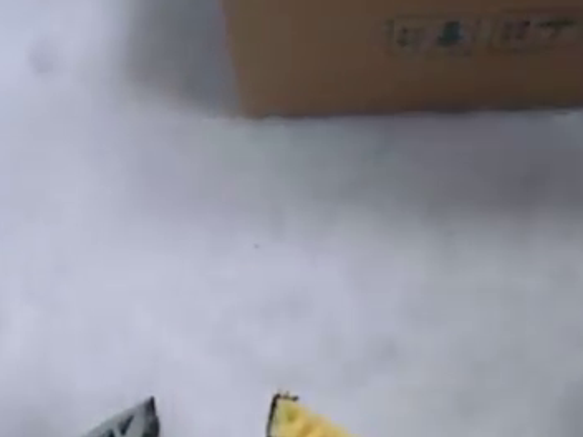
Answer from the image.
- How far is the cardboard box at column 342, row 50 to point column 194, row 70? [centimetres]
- Around 4.9 centimetres.
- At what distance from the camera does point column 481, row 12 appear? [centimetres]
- Around 16.4 centimetres.
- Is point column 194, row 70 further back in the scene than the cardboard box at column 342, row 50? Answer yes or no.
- Yes.
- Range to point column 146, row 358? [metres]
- Around 0.171 metres.
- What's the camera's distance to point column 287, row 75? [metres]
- Around 0.184 metres.
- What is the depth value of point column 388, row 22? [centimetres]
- Around 16.7 centimetres.
